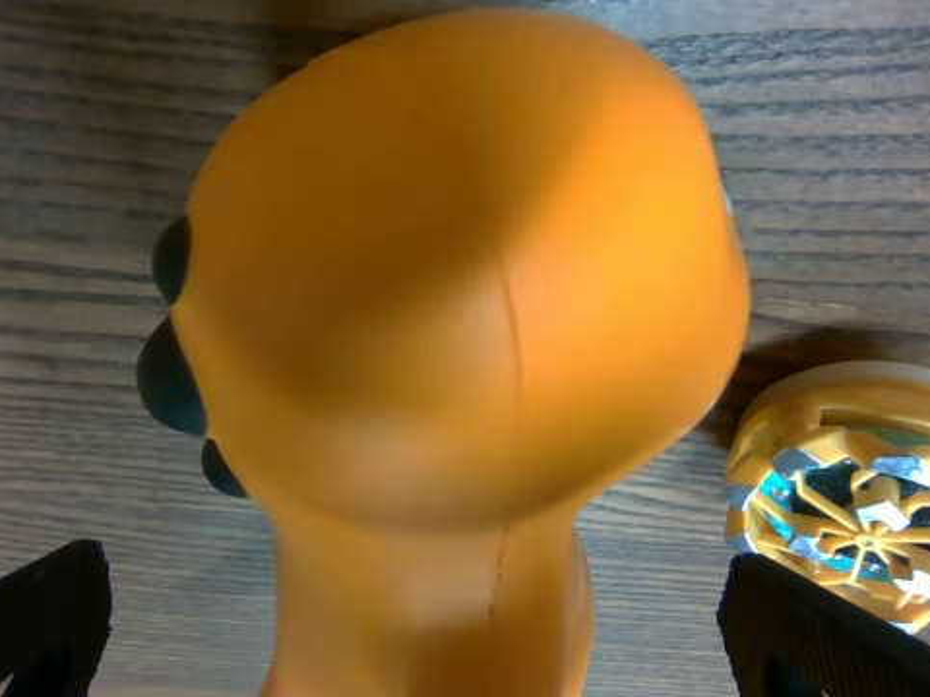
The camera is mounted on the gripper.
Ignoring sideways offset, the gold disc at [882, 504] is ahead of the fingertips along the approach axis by 1.2 centimetres.
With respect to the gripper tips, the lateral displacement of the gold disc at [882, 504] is 7.9 centimetres to the right.
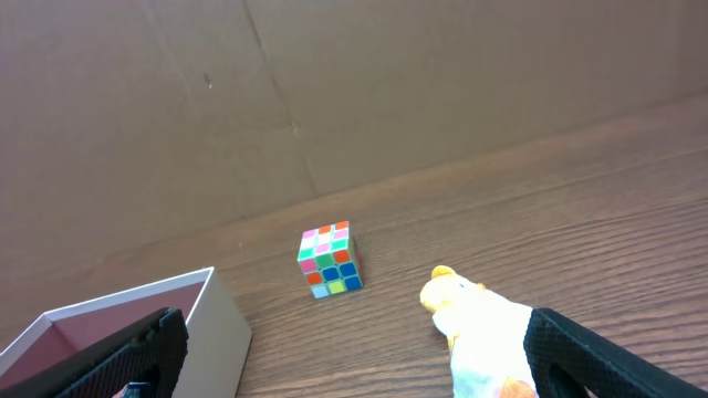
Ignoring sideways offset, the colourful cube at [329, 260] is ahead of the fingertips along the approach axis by 24.3 centimetres.
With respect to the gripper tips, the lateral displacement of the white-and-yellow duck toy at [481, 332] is 8.5 centimetres to the right.
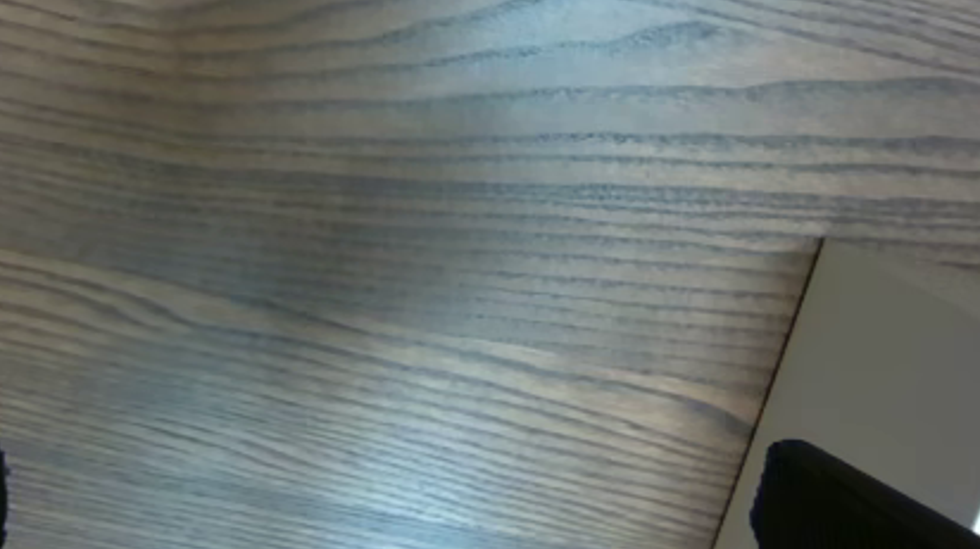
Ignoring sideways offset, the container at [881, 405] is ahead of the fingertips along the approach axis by 9.5 centimetres.
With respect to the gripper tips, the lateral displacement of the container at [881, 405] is 13.8 centimetres to the right.
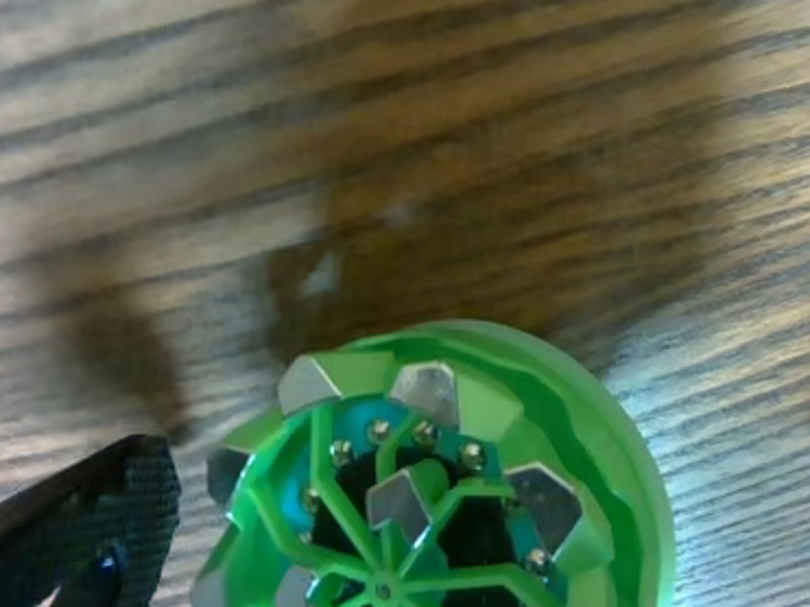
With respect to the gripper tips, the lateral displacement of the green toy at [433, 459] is 0.7 centimetres to the left.
